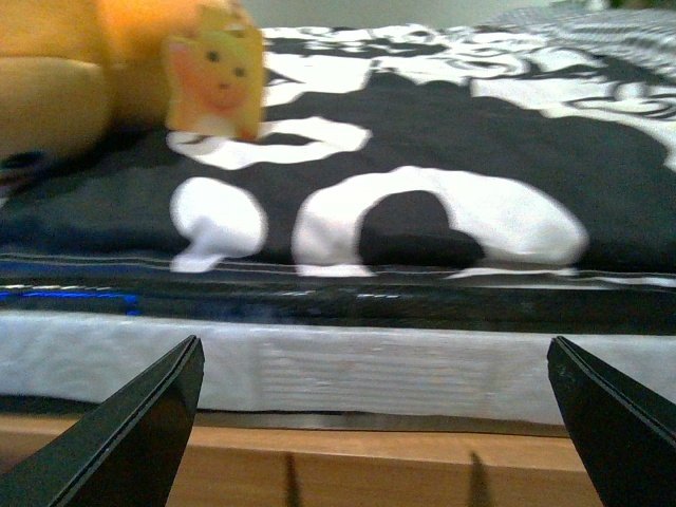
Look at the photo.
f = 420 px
**Question:** If this photo were flipped left-to-right, would the paper tag near (214, 69) appear to the right or left of the plush toy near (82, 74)?
**Answer:** left

**Question:** Suppose a calibration error shifted a marker from the plush toy to the paper tag near (214, 69). In which direction is the shift, right or left?
**Answer:** right

